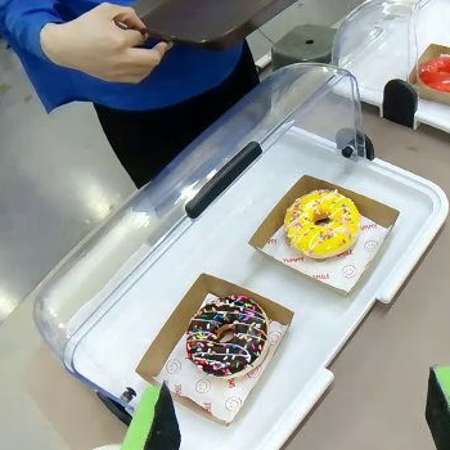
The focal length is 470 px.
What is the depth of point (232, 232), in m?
0.612
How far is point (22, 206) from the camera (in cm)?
210.7
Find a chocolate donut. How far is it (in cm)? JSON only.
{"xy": [228, 328], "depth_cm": 49.9}
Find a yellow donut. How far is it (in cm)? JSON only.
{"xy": [323, 221], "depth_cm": 57.6}
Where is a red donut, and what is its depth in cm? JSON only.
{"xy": [445, 73], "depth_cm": 68.6}
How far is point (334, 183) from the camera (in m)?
0.635
